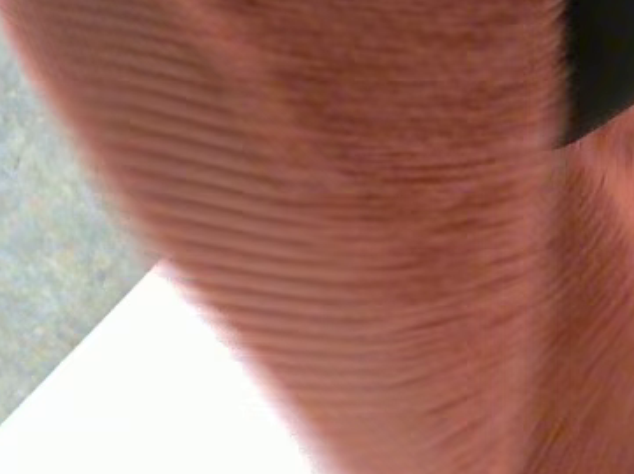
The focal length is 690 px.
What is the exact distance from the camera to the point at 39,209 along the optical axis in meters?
0.613

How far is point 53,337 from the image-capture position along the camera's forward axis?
641mm

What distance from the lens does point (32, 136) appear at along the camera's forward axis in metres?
0.596

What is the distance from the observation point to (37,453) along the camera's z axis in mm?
538

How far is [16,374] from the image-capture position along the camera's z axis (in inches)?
25.04

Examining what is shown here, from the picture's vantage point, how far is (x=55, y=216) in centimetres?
61.9

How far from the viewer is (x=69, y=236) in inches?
24.71
